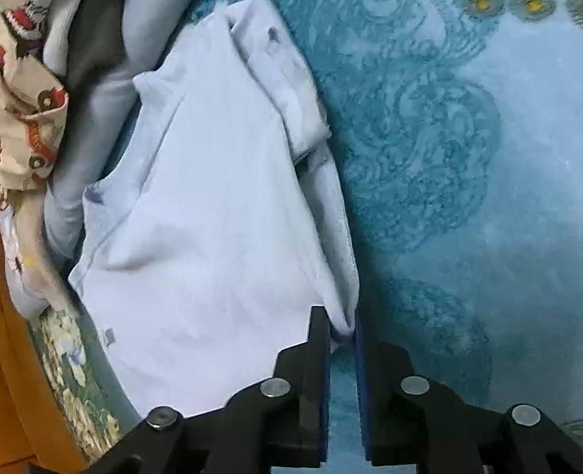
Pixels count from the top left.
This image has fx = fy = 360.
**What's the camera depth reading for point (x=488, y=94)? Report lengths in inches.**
5.1

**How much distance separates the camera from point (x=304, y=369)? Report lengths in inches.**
3.6

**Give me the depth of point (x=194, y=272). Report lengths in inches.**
9.7

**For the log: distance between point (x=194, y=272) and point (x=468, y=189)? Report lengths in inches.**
7.2

